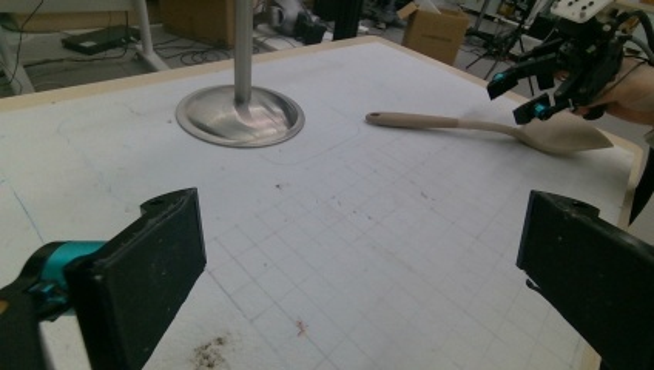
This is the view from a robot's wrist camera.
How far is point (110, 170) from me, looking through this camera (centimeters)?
Roughly 29.6 cm.
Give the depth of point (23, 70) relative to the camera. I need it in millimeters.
It's roughly 1489 mm from the lens.
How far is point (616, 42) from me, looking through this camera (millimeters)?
That's 364 mm.
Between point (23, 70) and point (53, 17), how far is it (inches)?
Best guess: 23.6 in.
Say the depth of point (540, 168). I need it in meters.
I'd estimate 0.433 m.
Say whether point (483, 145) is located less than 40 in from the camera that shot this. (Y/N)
Y
